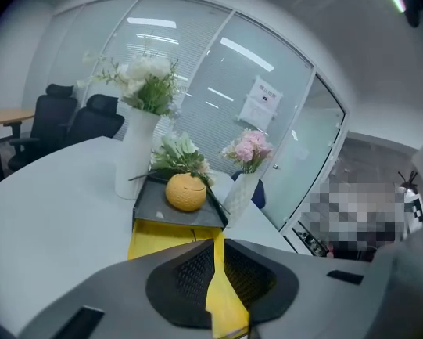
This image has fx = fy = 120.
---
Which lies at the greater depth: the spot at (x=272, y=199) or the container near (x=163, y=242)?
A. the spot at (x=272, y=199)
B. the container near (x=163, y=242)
A
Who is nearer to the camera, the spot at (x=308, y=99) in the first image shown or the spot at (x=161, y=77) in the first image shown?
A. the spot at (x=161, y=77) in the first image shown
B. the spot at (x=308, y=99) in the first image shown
A
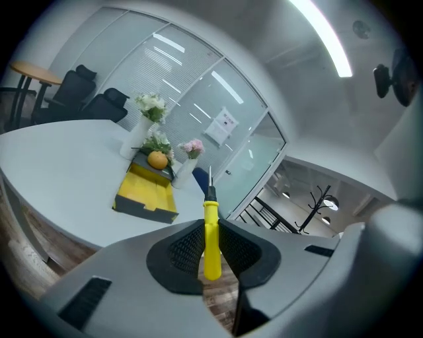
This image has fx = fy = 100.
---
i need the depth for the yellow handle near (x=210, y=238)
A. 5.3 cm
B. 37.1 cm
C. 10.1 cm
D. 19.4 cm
C
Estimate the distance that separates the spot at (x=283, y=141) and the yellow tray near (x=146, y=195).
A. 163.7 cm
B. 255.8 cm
B
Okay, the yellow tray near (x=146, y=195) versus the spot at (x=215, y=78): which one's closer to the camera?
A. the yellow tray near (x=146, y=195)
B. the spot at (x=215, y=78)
A
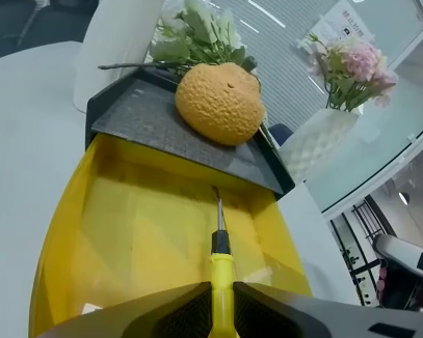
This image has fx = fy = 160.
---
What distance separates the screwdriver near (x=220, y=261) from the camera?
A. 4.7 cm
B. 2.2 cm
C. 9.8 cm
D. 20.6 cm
C
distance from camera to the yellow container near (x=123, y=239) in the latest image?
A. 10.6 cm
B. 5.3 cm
A
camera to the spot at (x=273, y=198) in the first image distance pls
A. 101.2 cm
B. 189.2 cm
B
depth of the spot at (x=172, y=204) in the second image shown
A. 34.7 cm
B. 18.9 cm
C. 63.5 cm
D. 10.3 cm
A
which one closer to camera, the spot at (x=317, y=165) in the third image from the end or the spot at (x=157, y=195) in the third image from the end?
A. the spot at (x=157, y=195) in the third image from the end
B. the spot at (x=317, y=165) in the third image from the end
A
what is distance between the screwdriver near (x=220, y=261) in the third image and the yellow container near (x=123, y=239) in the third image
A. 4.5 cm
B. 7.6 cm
B
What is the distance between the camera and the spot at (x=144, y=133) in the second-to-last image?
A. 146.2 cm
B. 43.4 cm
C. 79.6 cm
B
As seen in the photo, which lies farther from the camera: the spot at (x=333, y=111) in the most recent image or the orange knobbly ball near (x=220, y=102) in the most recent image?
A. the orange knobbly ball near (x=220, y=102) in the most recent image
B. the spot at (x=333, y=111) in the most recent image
B
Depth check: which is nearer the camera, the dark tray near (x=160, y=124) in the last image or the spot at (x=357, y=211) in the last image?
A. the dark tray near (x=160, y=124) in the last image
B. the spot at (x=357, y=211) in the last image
A
